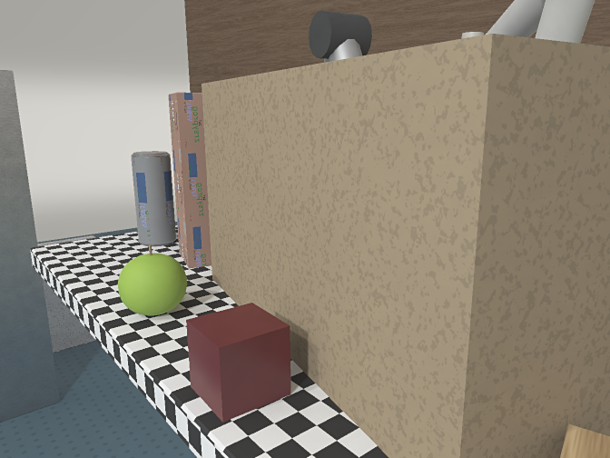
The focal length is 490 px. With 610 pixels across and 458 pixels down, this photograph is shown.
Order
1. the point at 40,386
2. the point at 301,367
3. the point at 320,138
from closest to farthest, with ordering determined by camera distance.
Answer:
1. the point at 320,138
2. the point at 301,367
3. the point at 40,386

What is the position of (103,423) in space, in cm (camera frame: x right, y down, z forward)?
(-74.6, 72.1, 185.0)

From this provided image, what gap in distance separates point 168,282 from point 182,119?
8.45 inches

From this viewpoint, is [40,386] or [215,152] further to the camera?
[40,386]

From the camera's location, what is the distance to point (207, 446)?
1.001 ft

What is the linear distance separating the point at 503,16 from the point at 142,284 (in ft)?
2.418

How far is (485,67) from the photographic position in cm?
18.3

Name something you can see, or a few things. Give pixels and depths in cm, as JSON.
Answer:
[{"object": "can", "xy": [153, 197], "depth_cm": 70.0}, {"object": "block", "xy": [239, 359], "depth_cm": 30.9}]

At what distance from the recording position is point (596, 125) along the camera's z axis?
217mm

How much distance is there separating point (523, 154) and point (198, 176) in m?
0.456

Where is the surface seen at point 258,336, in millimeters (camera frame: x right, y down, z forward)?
(-30, 69, 315)

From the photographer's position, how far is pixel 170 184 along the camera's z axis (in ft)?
2.348

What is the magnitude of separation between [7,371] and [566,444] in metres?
2.065

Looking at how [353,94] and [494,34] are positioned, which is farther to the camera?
[353,94]

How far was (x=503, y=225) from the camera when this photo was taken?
0.664 feet

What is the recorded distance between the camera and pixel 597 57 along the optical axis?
8.19 inches

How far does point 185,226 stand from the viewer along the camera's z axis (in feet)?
1.987

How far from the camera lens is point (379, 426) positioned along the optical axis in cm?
28.1
